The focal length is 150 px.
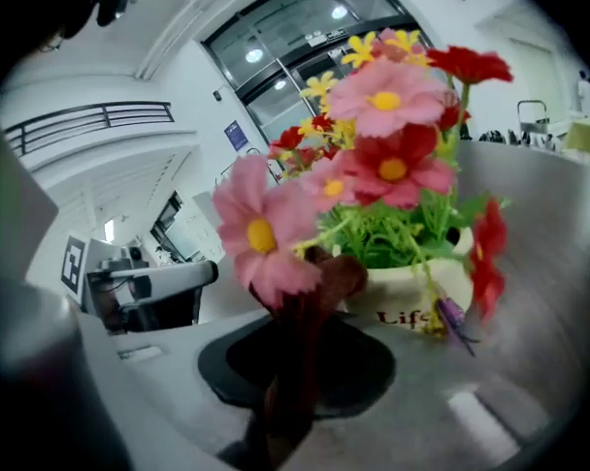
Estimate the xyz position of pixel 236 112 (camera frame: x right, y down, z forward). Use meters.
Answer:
(-0.971, -1.992, 1.881)

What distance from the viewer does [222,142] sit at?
215.7 cm

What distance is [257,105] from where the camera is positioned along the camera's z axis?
2.047 meters

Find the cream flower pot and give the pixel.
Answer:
(409, 298)

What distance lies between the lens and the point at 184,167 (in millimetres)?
2515

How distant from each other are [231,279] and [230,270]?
73 millimetres

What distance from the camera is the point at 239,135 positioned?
2.063 m

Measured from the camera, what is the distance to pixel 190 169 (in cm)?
251.6

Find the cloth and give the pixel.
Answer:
(322, 279)

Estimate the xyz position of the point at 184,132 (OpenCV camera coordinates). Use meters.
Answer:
(-1.959, -1.812, 1.915)

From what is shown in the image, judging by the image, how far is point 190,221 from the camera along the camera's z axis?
271.1 centimetres

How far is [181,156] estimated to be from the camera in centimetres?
232.0

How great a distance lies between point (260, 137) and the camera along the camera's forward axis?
218.1 centimetres
